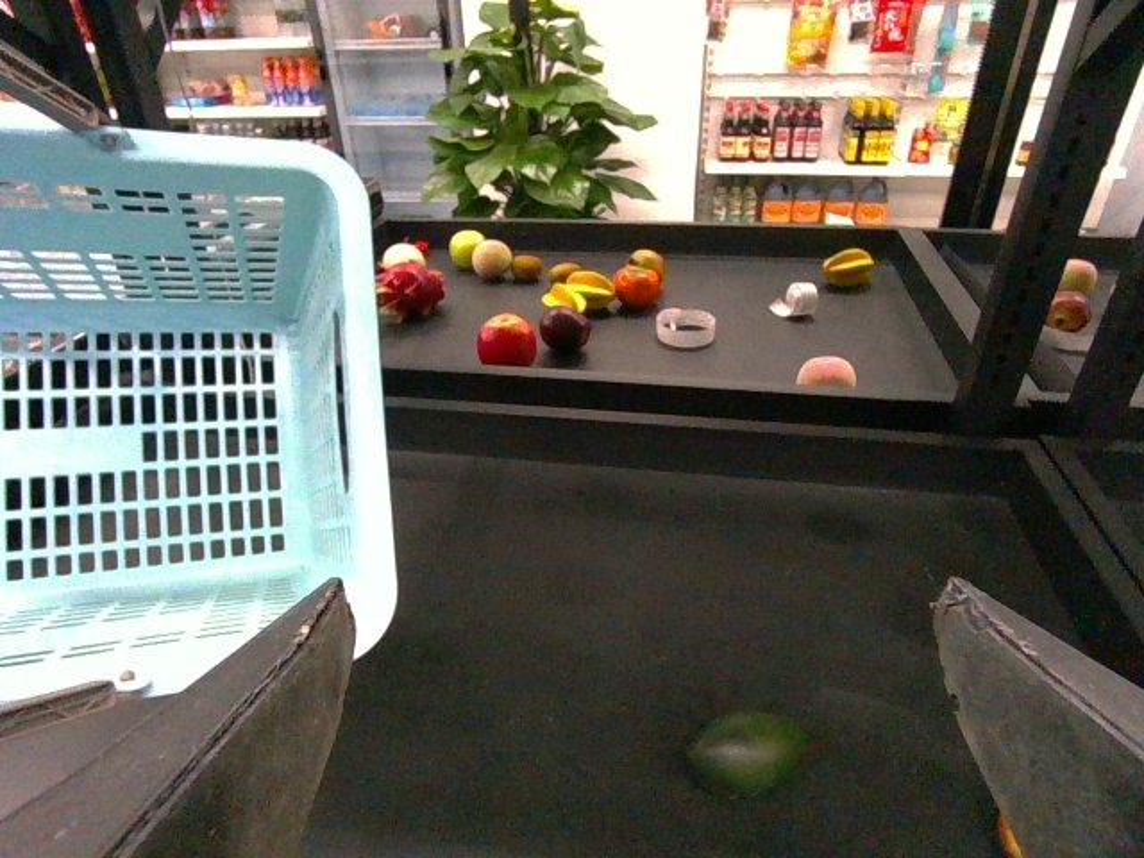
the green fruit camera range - 512 millimetres
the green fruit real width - 79 millimetres
